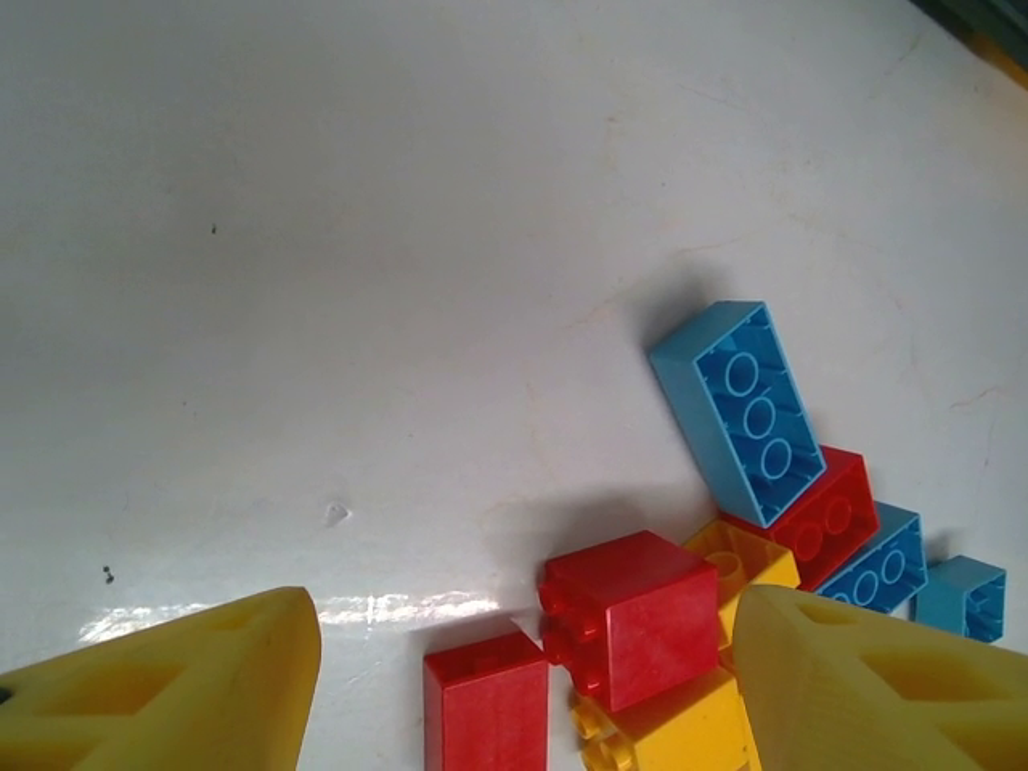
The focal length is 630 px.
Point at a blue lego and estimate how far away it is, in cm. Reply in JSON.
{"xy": [723, 368], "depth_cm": 18.0}
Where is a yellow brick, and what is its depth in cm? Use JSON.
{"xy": [747, 561], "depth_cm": 19.8}
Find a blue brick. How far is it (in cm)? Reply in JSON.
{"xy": [961, 598], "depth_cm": 25.6}
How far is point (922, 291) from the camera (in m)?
0.255
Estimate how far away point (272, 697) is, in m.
0.079
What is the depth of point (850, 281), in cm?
23.4
